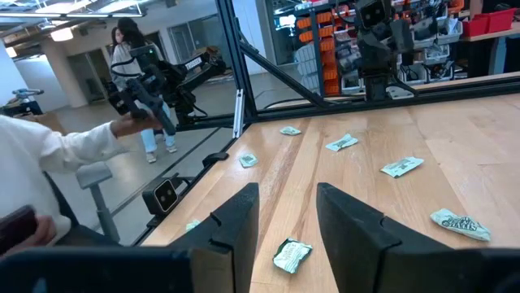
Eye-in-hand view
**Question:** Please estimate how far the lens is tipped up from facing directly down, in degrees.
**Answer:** 67°

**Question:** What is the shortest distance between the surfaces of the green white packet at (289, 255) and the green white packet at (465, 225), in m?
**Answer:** 0.142 meters

